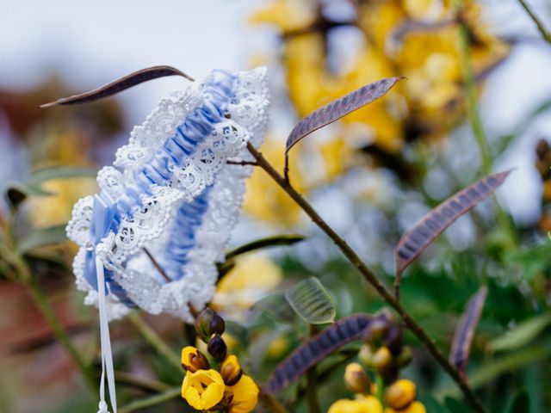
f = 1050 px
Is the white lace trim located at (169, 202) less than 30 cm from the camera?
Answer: No.
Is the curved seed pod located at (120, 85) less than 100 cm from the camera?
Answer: Yes.
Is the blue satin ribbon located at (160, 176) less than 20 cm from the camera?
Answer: No.
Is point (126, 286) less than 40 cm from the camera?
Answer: No.
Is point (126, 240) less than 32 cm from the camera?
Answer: No.
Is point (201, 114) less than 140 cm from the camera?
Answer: Yes.
